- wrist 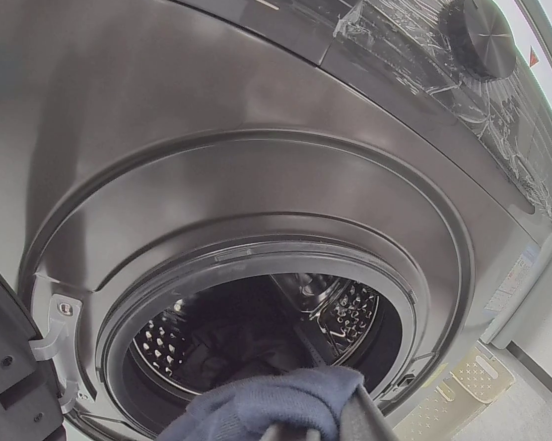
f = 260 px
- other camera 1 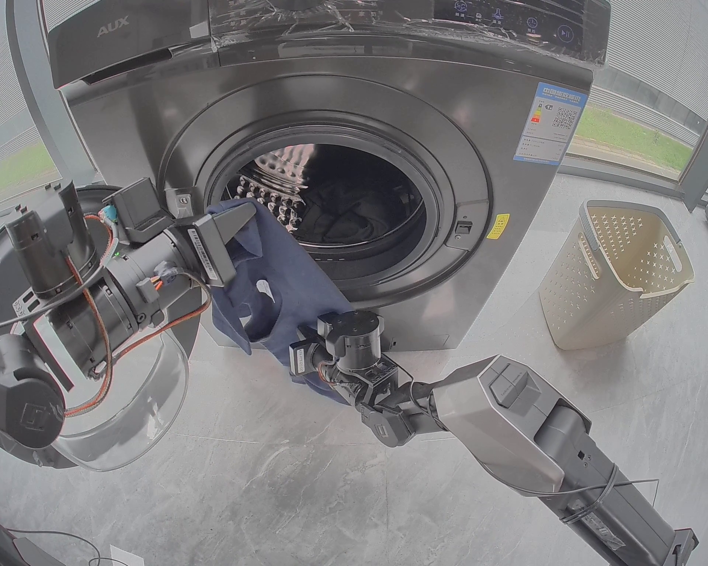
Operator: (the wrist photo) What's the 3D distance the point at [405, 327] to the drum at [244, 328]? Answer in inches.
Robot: 10.7 inches
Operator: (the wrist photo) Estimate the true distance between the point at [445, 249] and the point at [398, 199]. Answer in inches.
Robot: 3.2 inches
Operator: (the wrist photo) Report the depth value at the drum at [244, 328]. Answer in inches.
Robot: 16.2 inches
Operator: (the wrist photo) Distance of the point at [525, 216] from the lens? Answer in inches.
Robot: 7.8 inches
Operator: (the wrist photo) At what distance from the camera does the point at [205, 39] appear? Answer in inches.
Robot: 4.3 inches
